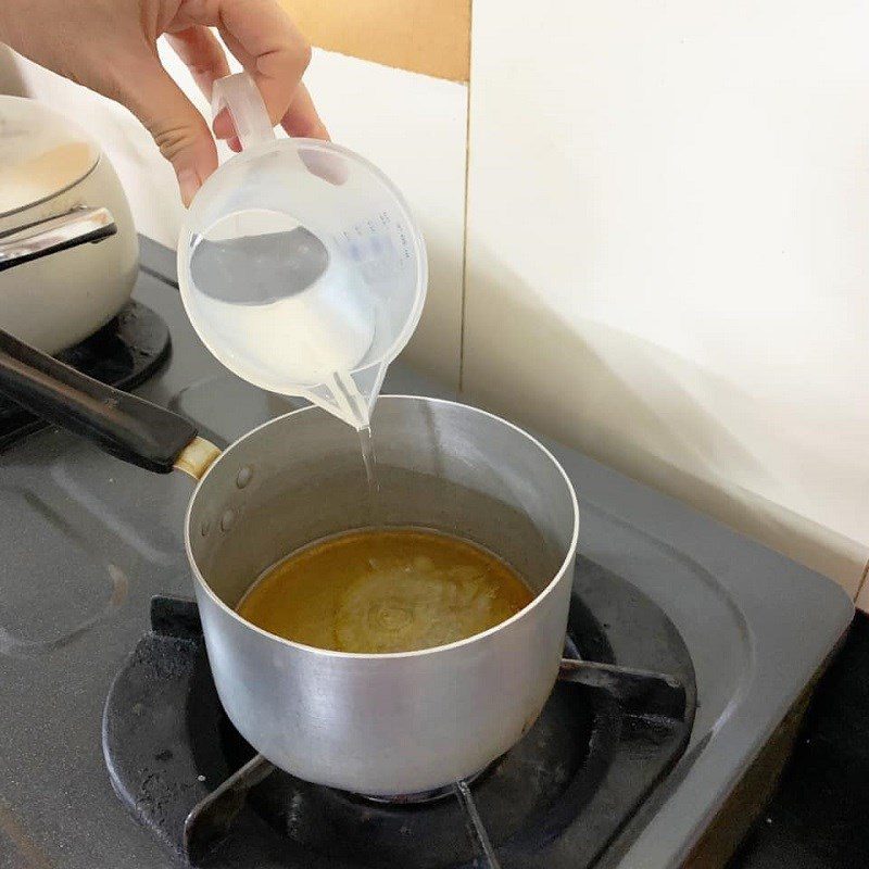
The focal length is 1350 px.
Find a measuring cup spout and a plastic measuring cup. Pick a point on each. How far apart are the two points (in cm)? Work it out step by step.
Measuring cup spout: pixel (350, 394), depth ≈ 53.6 cm
Plastic measuring cup: pixel (299, 265), depth ≈ 56.0 cm
Difference in the image plane ≈ 5.9 cm
Depth difference = 56.0 - 53.6 = 2.4 cm
Distance = √(difference in the image plane² + depth difference²) = √(5.9² + 2.4²) = 6.4 cm
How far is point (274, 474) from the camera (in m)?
0.55
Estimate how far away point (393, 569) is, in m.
0.58
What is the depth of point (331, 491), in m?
0.58
